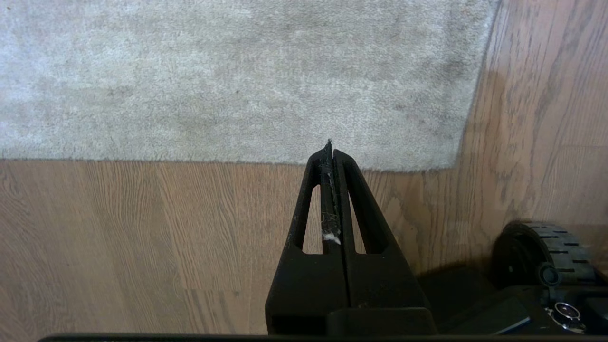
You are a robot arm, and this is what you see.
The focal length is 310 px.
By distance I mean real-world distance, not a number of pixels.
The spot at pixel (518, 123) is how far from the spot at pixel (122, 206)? Approximately 26.0 inches.
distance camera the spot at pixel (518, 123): Approximately 17.8 inches.
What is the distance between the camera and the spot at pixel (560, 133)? Approximately 17.9 inches.
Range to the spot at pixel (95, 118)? Approximately 18.5 inches.
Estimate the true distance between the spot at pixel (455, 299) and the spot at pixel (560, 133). Approximately 11.7 inches.
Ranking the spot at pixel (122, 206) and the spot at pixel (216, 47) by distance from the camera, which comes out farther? The spot at pixel (122, 206).
